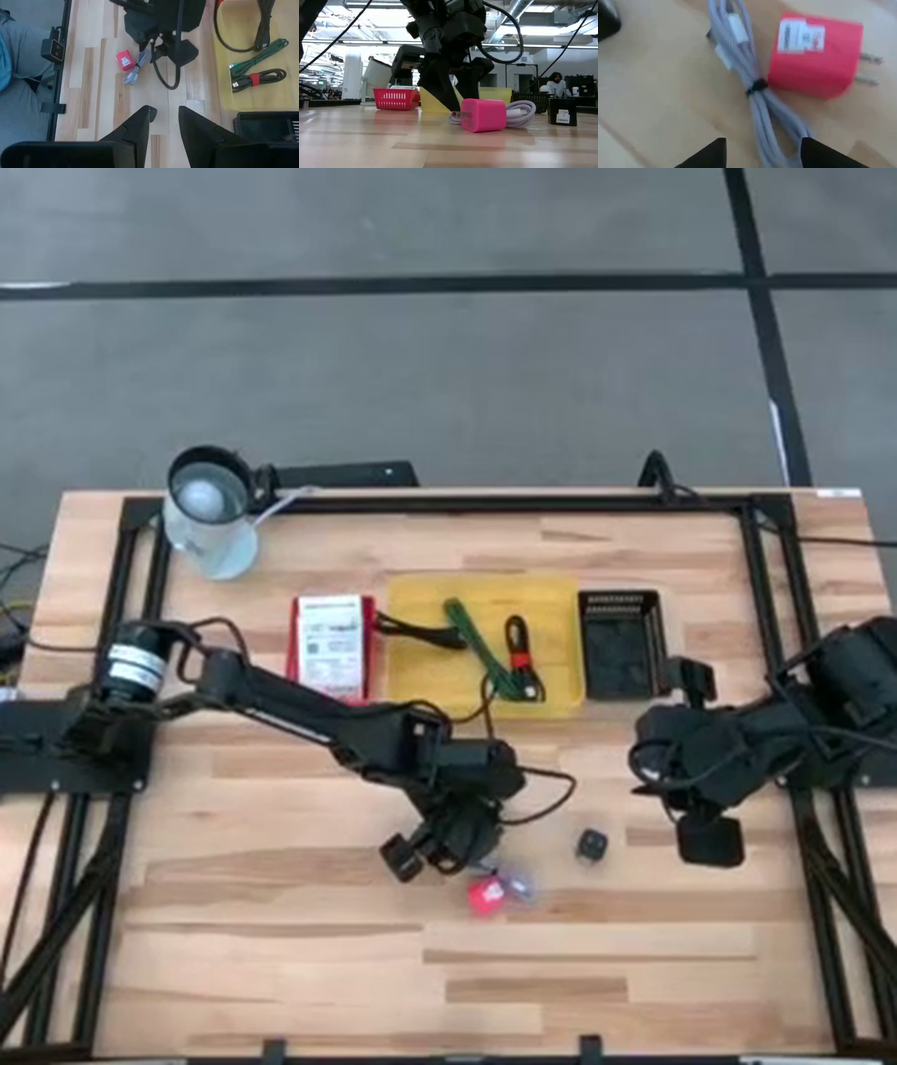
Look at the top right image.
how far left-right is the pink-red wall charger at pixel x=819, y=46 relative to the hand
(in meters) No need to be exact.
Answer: right 0.02 meters
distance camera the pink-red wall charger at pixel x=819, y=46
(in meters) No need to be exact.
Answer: 0.09 meters
